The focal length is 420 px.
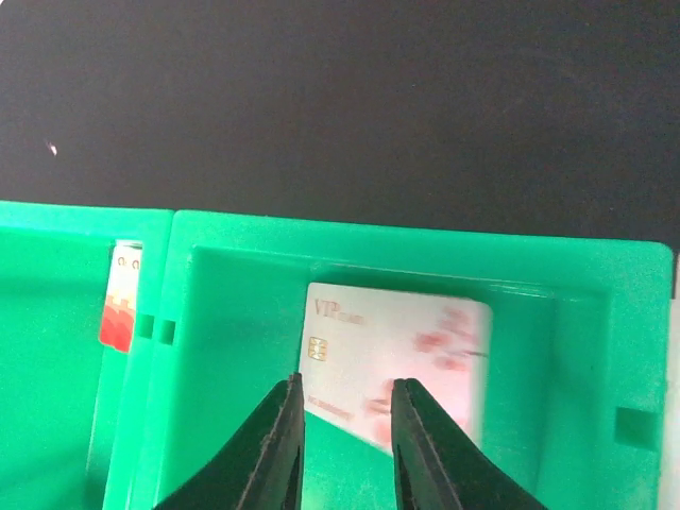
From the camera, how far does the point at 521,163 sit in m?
0.161

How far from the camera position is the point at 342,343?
0.166 m

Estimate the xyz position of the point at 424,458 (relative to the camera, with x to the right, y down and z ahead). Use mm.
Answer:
(14, 32, 66)

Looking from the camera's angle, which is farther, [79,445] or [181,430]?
[79,445]

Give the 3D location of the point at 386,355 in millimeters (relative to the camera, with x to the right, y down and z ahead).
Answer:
(19, 37, 157)

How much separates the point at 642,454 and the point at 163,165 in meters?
0.234

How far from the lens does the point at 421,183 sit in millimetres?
175

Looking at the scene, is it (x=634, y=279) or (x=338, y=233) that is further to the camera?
(x=338, y=233)

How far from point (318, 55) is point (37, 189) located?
0.675ft

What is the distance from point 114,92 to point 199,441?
8.75 inches

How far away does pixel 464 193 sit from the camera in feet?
0.550

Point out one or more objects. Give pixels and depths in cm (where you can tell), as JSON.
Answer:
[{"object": "green bin", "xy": [425, 228]}, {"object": "red-marked card", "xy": [121, 298], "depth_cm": 22.1}, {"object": "chip", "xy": [318, 347], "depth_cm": 17.1}, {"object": "credit card", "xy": [436, 340]}]

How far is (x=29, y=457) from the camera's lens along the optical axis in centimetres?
19.6

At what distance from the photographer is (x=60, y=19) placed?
0.279 metres

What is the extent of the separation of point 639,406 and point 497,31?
0.501 ft

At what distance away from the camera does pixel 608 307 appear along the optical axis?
8.0 centimetres

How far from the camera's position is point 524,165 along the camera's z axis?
160 mm

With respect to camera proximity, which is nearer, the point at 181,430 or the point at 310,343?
the point at 181,430
